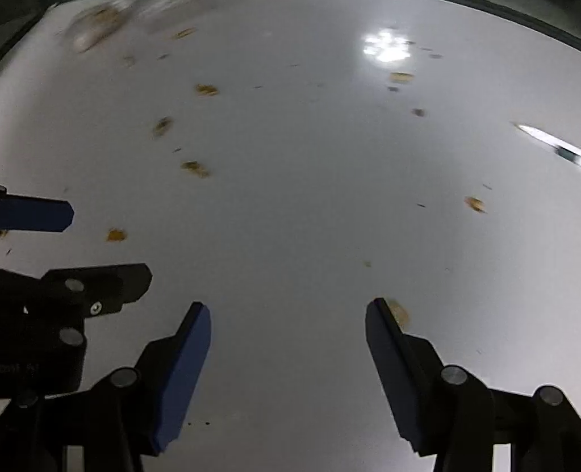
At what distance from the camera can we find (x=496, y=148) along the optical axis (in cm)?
32.6

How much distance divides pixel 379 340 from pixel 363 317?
0.505ft

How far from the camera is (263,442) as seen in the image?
21.5 cm

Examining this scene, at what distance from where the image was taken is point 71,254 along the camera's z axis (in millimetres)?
288

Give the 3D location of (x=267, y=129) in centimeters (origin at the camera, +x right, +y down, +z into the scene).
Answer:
(-2.3, -10.8, 34.3)

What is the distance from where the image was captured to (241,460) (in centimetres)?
20.9

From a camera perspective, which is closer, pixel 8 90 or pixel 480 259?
pixel 480 259

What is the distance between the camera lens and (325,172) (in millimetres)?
316

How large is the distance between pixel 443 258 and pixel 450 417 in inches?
9.03

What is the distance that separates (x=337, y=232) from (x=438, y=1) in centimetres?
51.5

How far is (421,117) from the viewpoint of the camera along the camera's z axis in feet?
1.136

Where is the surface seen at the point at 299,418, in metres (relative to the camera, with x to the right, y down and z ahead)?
(0.006, 0.129, 0.223)

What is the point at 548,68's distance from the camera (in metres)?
0.404

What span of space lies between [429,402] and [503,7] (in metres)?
0.729

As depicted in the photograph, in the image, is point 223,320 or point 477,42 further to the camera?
point 477,42

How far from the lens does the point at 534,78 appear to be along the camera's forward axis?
387 mm

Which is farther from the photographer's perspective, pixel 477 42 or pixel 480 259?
pixel 477 42
